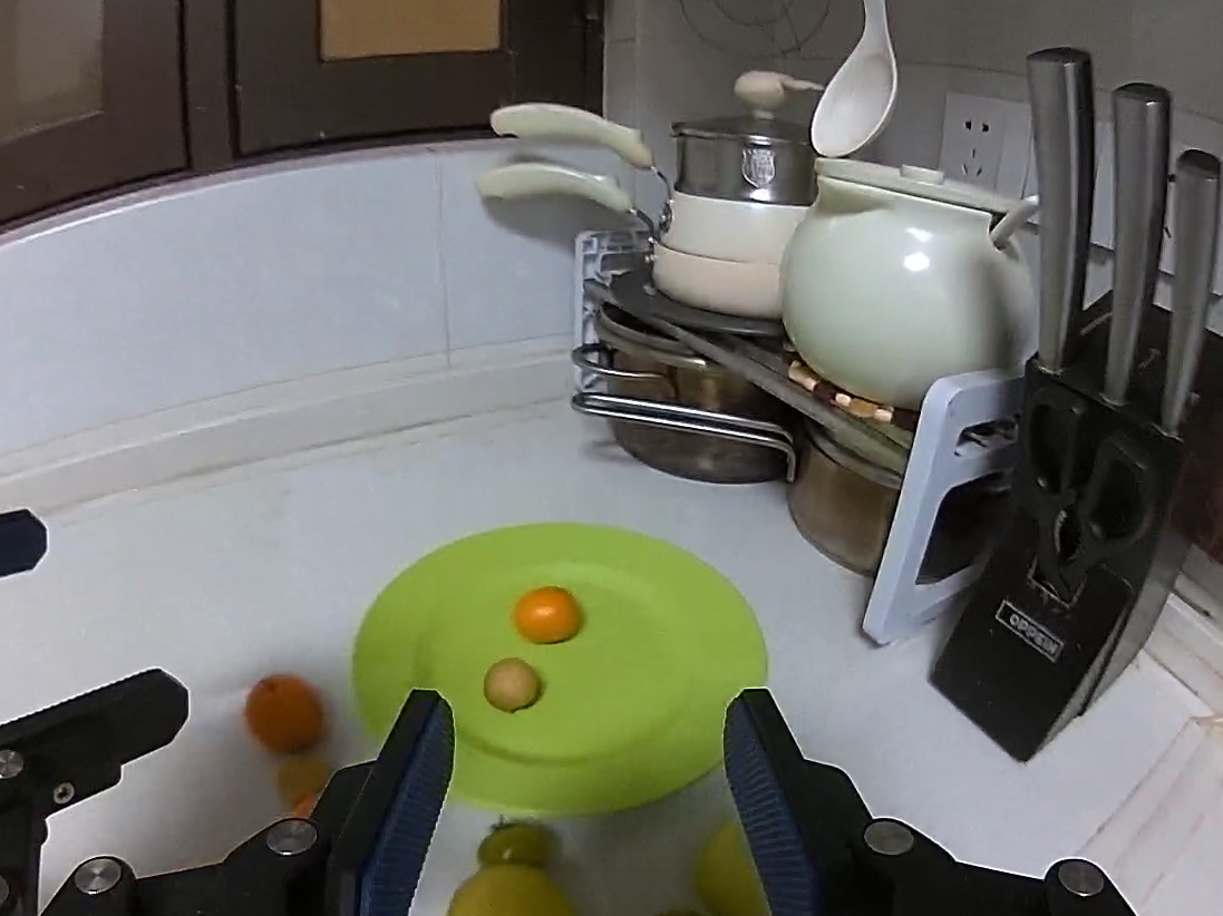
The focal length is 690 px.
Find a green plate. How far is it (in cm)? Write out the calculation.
Position in the image: (624, 721)
Edge pixels: (353, 669), (765, 669)
Size in the image = 765 - 353 = 412 px
True size: about 21.5 cm
Depth = focal length * true size / size in the image = 690 * 21.5 / 412 = 36.0 cm
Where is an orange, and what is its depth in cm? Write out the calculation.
Position in the image: (544, 616)
Edge pixels: (513, 622), (578, 609)
Size in the image = sqrt((578 - 513)^2 + (622 - 609)^2) = 66 px
True size: about 3.7 cm
Depth = focal length * true size / size in the image = 690 * 3.7 / 66 = 38.7 cm
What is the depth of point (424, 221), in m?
0.538
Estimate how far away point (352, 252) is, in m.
0.527
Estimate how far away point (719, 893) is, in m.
0.233
